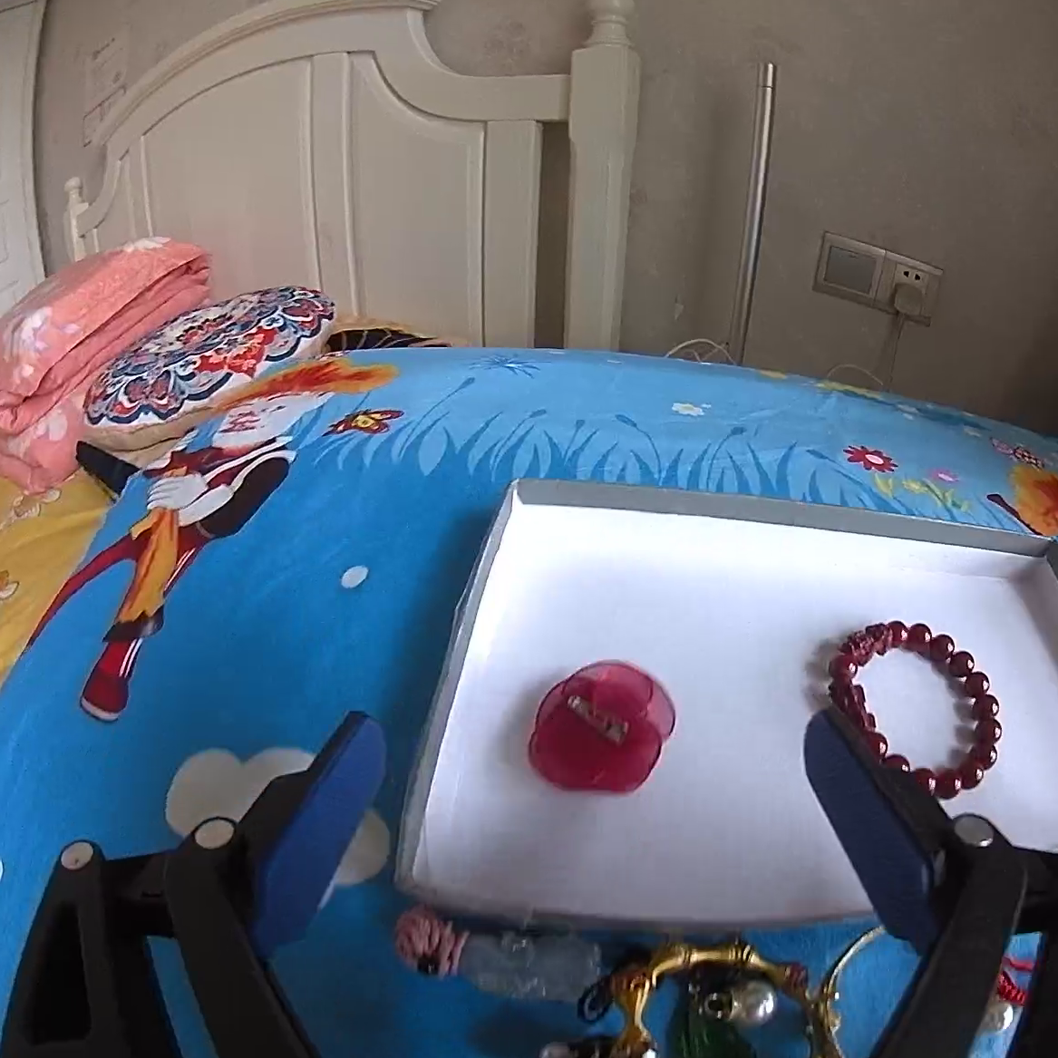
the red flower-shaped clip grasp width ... 39 millimetres
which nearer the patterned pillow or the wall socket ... The patterned pillow
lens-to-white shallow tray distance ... 152 millimetres
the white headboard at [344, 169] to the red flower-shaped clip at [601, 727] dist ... 903 millimetres
